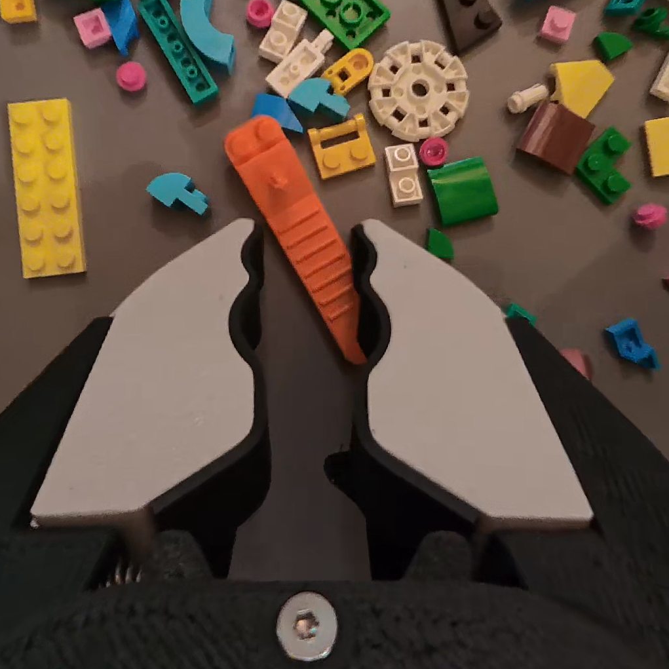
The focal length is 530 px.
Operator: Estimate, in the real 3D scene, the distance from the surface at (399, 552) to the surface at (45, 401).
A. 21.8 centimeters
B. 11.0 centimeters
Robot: B. 11.0 centimeters
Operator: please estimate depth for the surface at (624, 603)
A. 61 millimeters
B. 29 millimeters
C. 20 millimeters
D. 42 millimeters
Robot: A. 61 millimeters
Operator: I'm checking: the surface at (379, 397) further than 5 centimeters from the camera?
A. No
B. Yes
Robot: B. Yes
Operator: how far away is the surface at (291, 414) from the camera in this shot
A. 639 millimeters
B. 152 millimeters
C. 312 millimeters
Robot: B. 152 millimeters
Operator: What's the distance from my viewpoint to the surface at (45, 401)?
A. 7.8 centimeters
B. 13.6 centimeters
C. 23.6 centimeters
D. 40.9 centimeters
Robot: A. 7.8 centimeters
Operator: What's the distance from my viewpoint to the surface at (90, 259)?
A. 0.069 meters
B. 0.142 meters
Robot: B. 0.142 meters
